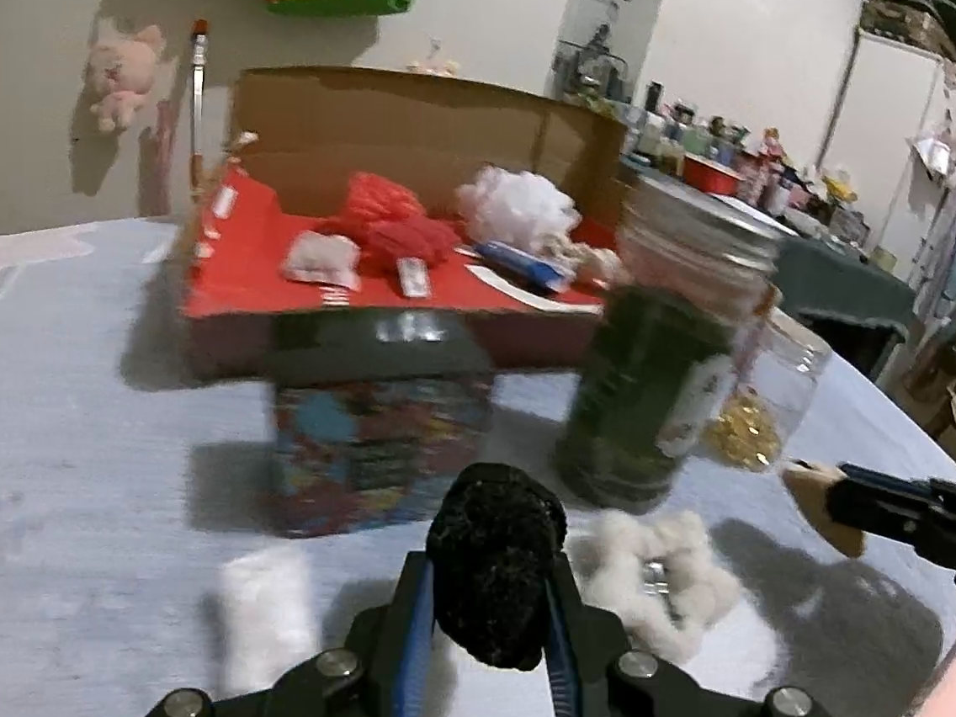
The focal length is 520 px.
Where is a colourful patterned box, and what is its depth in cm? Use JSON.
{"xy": [383, 409], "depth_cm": 14.7}
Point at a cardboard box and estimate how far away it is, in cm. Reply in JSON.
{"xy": [425, 131], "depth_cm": 40.0}
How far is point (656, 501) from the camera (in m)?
0.215
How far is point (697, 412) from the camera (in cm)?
18.3
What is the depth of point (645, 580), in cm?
17.7
